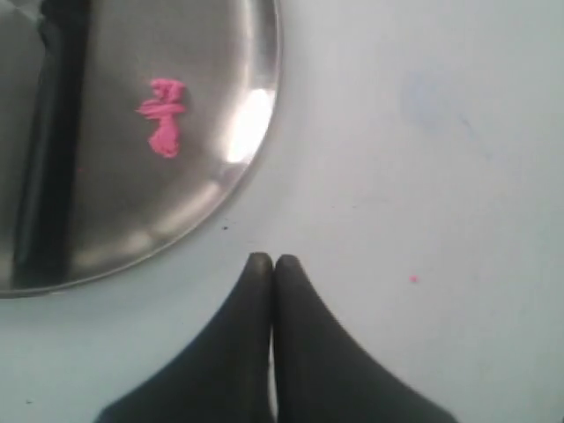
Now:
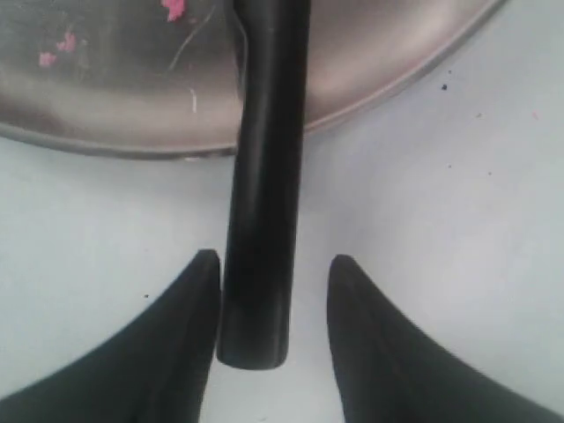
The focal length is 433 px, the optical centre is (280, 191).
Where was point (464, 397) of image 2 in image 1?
on the gripper
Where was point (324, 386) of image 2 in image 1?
out of view
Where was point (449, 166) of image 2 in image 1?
hidden
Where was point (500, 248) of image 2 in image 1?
hidden
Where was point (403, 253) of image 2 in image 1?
hidden
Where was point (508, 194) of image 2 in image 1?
hidden
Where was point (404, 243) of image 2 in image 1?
hidden
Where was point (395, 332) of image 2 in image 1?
on the gripper
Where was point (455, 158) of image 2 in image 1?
hidden
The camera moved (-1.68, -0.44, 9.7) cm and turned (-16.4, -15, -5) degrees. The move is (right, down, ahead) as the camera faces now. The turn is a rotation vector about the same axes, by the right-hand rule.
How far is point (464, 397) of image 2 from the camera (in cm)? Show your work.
Same point in image 1: it moves with the camera, so can't triangulate
Depth ≈ 6.3 cm
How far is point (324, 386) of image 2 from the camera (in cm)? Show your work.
Same point in image 1: out of view, so can't triangulate
Depth ≈ 19.0 cm
